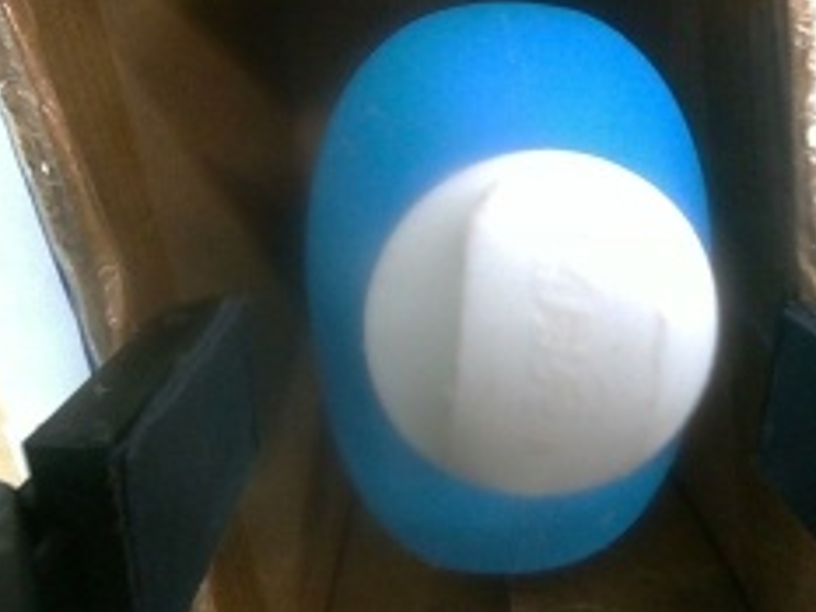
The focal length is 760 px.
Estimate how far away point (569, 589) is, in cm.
14.4
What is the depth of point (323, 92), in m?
0.244
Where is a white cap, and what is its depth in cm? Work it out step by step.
Pixel: (541, 312)
Edges: (365, 323), (716, 323)
Span in the image = 716 - 365 = 351 px
Real span ≈ 3.2 cm
Depth = focal length * real span / span in the image = 760 * 3.2 / 351 = 6.9 cm
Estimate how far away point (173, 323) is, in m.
0.091
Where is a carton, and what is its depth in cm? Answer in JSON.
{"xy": [180, 15], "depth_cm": 15.4}
